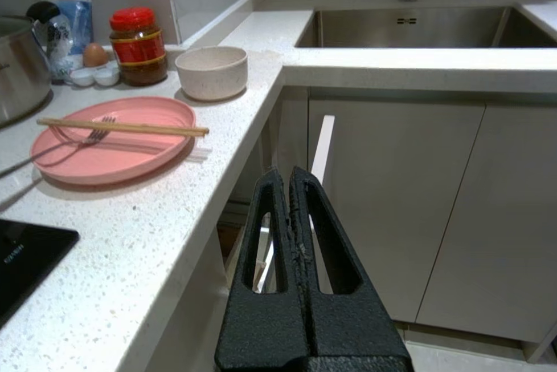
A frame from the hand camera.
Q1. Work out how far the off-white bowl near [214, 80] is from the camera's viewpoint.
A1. about 55.8 centimetres

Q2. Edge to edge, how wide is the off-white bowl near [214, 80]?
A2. about 10.6 centimetres

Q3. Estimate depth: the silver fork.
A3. about 50.1 centimetres

